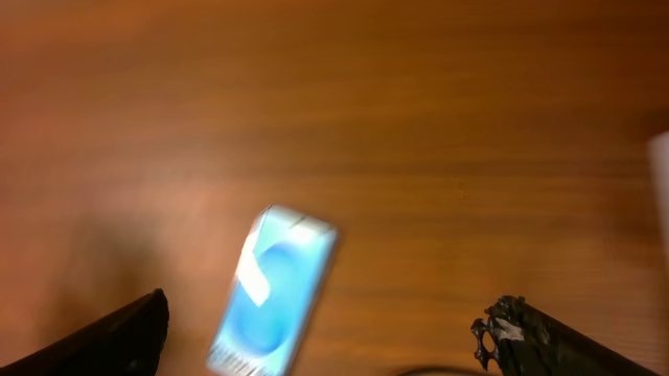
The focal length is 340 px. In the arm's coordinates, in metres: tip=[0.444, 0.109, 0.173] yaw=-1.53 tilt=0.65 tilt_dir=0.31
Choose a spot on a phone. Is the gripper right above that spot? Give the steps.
Phone: at (286, 250)
Going straight down, the gripper lands at: (376, 275)
Error right in the picture ≈ -0.072 m
Error up in the picture ≈ 0.019 m
Picture right, in the arm's axes = (cos(yaw), sin(yaw)) = (cos(-1.53), sin(-1.53)) = (0.041, -0.999)
Picture up, in the arm's axes = (-sin(yaw), cos(yaw)) = (0.999, 0.041)
Move = error right * picture right + error up * picture up = -0.072 * (0.041, -0.999) + 0.019 * (0.999, 0.041) = (0.016, 0.073) m
Target = tip + move = (0.444, 0.109) + (0.016, 0.073) = (0.460, 0.182) m
Distance to move = sqrt(0.016^2 + 0.073^2) = 0.075 m
Lined up (within 0.02 m)? 0.075 >= 0.02, so no
